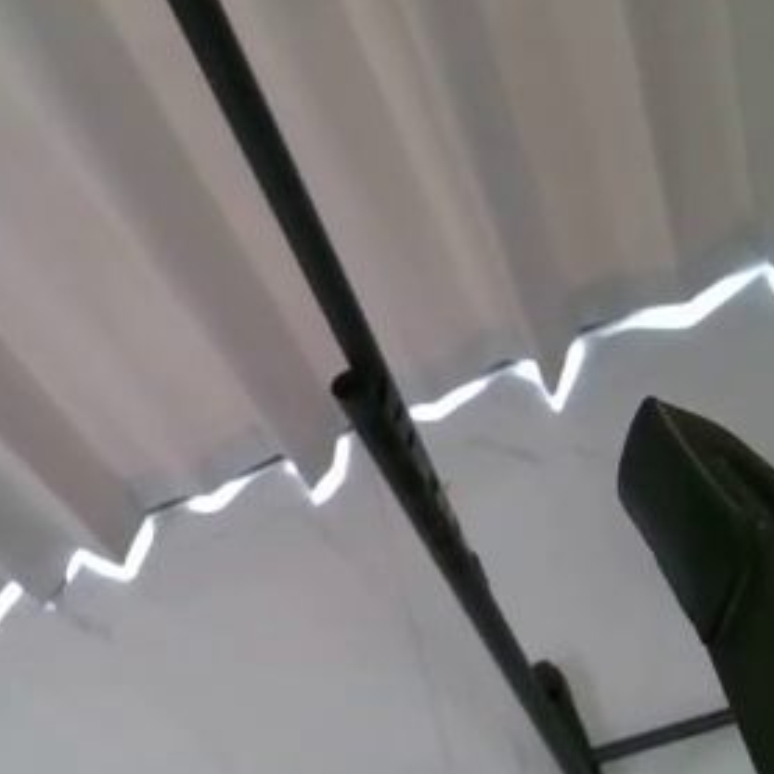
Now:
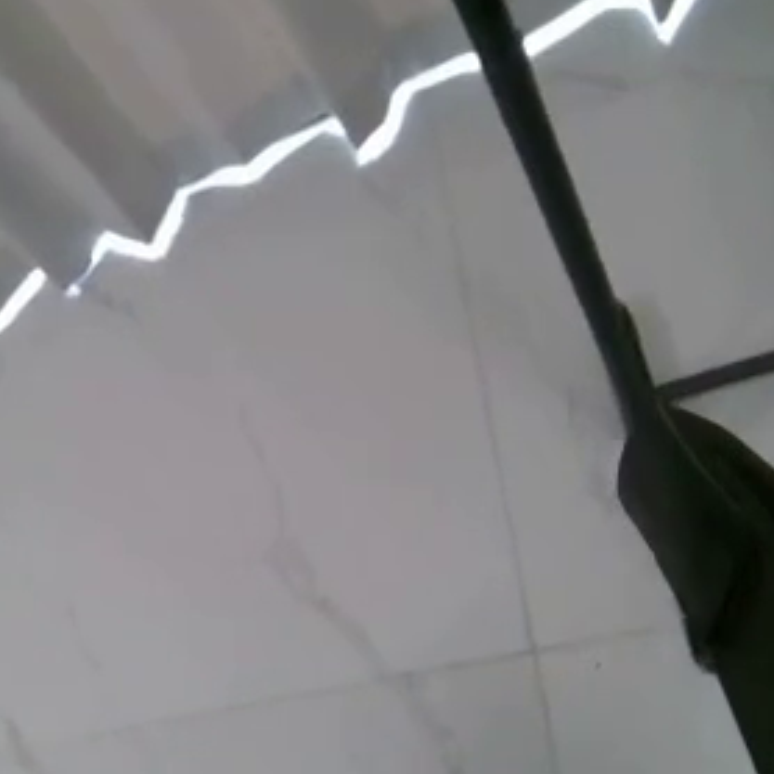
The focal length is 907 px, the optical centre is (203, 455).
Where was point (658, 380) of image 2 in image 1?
[594, 741]
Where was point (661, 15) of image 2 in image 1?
[551, 388]
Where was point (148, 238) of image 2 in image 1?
[120, 559]
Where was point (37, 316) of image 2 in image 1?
[13, 630]
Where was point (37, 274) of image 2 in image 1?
[13, 587]
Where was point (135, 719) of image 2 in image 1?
out of view
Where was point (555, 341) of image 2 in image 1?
[498, 691]
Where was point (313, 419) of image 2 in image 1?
[286, 756]
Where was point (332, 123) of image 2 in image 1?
[286, 464]
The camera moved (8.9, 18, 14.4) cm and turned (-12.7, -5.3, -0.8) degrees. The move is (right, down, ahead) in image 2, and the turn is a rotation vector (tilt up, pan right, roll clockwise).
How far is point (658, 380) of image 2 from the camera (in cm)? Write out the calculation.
Same point in image 1: (594, 741)
Lens distortion: small
Corrected for the turn = (594, 741) rotated by (12.7, 5.3, 0.8) degrees = (675, 545)
Disparity in y = 545 − 380 = 165 px
Pixels from centre = 545 − 455 = 90 px
Depth = (focal length × move down − pixels from centre × move ahead) ÷ disparity = (907 × 18 − 90 × 14.4) ÷ 165 = (16326 − 1296) ÷ 165 = 15030 ÷ 165 = 91.1 cm
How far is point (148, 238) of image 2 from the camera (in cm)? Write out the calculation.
Same point in image 1: (120, 559)
Lens distortion: small
Corrected for the turn = (120, 559) rotated by (12.7, 5.3, 0.8) degrees = (204, 356)
Disparity in y = 356 − 238 = 118 px
Pixels from centre = 356 − 455 = -99 px
Depth = (focal length × move down − pixels from centre × move ahead) ÷ disparity = (907 × 18 − (-99) × 14.4) ÷ 118 = (16326 − (-1425.6)) ÷ 118 = 17751.6 ÷ 118 = 150.4 cm
